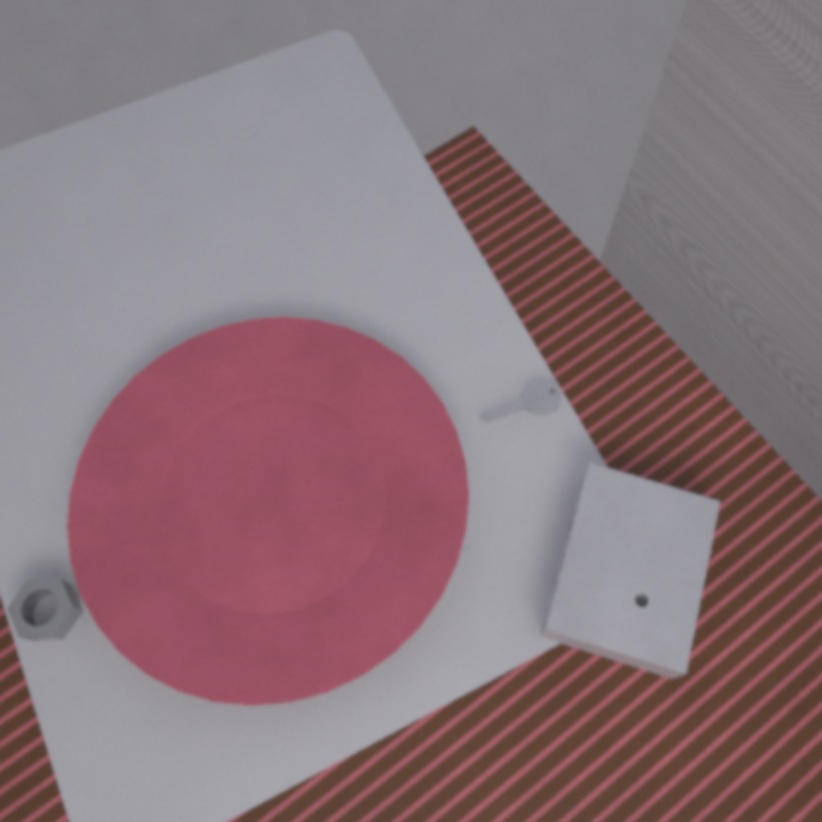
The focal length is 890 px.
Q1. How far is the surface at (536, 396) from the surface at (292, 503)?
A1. 168 mm

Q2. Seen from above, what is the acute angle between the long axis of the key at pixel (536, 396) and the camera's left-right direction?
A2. 20 deg

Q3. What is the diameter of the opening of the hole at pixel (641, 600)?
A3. 8 mm

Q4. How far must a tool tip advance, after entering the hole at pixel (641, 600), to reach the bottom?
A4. 12 mm

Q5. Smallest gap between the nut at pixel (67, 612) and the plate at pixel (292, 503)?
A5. 6 mm

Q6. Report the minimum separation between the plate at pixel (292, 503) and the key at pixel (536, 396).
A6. 23 mm

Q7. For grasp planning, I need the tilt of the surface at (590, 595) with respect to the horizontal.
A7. 0 deg

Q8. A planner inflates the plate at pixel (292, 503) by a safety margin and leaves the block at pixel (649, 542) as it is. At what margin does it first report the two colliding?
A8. 58 mm

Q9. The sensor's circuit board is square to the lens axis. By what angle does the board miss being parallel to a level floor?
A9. 21 deg

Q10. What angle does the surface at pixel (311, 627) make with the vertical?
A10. 72 deg

